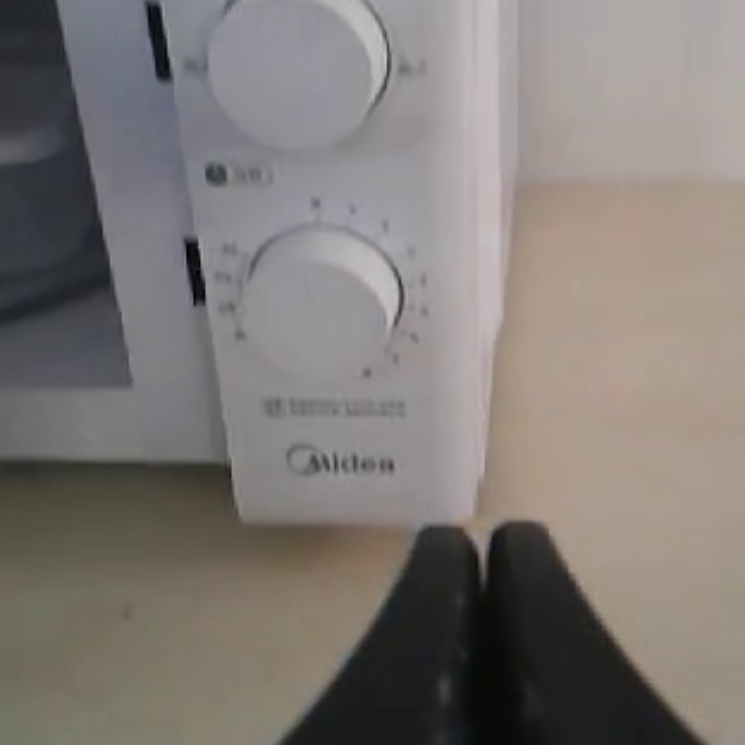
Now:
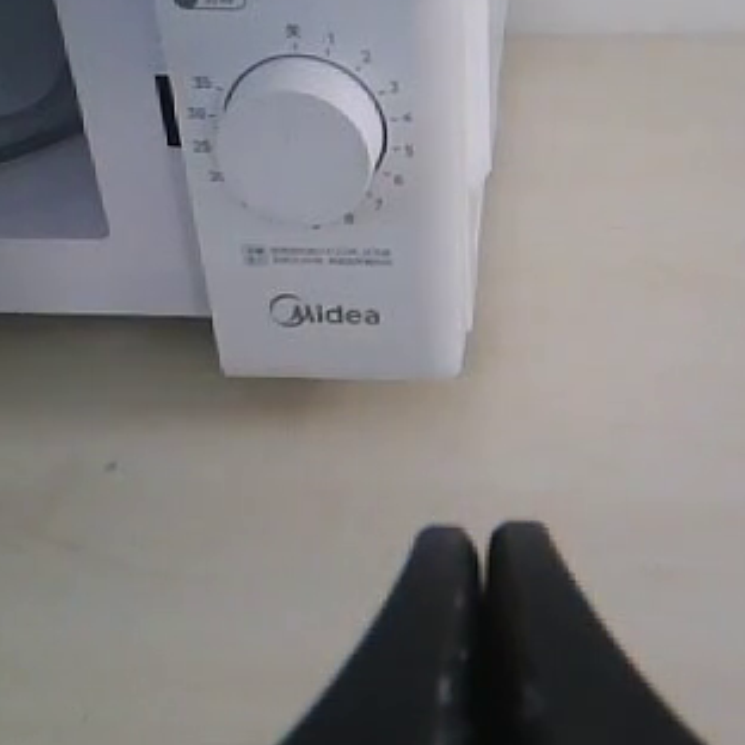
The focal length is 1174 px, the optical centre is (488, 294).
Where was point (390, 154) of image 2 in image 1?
[406, 314]
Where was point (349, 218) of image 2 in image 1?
[367, 373]
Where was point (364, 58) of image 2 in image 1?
[382, 227]
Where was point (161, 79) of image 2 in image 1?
[190, 244]
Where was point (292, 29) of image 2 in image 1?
[315, 202]
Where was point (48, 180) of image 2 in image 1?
[76, 332]
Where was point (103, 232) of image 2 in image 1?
[127, 383]
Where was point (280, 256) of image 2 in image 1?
[298, 408]
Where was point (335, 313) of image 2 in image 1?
[350, 462]
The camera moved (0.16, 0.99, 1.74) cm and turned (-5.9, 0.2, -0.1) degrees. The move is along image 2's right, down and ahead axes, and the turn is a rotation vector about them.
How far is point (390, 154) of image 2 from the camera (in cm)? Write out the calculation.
Same point in image 1: (406, 314)
Lens distortion: small
Corrected for the turn = (406, 314) rotated by (5.9, -0.2, 0.1) degrees = (402, 193)
Parallax in y = 193 - 154 = 39 px
Pixels from centre = 193 - 294 = -101 px
Depth = (focal length * move down - pixels from centre * move ahead) / parallax = (1174 * 0.99 - (-101) * 1.74) / 39 = (1162.26 - (-175.74)) / 39 = 1338 / 39 = 34.3 cm
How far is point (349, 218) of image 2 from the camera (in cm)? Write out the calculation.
Same point in image 1: (367, 373)
Lens distortion: small
Corrected for the turn = (367, 373) rotated by (5.9, -0.2, 0.1) degrees = (363, 252)
Parallax in y = 252 - 218 = 34 px
Pixels from centre = 252 - 294 = -42 px
Depth = (focal length * move down - pixels from centre * move ahead) / parallax = (1174 * 0.99 - (-42) * 1.74) / 34 = (1162.26 - (-73.08)) / 34 = 1235.34 / 34 = 36.3 cm
